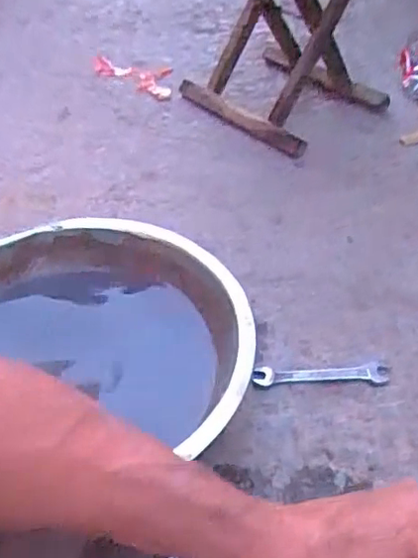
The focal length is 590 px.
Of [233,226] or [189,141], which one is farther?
[189,141]

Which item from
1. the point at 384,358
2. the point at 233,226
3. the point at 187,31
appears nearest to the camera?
the point at 384,358

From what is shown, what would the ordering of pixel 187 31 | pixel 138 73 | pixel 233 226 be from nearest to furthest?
1. pixel 233 226
2. pixel 138 73
3. pixel 187 31

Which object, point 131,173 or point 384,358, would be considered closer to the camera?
point 384,358

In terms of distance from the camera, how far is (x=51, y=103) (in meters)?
1.147

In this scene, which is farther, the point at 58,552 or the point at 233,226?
the point at 233,226

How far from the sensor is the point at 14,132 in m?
1.100

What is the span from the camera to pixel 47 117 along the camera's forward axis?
1127mm

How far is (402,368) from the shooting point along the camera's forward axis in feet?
2.208

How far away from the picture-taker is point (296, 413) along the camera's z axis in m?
0.630

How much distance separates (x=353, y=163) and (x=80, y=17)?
947mm

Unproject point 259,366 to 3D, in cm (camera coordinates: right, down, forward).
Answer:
(5.9, 10.3, 68.8)

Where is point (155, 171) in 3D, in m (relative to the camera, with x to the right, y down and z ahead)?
(-0.090, -0.175, 1.006)

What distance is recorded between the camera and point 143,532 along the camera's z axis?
0.956 ft

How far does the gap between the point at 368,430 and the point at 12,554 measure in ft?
1.238

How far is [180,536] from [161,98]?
992mm

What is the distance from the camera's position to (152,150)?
1071 mm

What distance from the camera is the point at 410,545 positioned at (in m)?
0.267

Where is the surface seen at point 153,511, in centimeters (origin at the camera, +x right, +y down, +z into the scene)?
(-2.8, 11.8, 28.8)

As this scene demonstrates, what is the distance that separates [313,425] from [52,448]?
1.276ft

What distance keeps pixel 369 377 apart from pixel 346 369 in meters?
0.027

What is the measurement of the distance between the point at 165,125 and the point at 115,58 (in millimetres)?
300

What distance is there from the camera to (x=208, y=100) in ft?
3.642
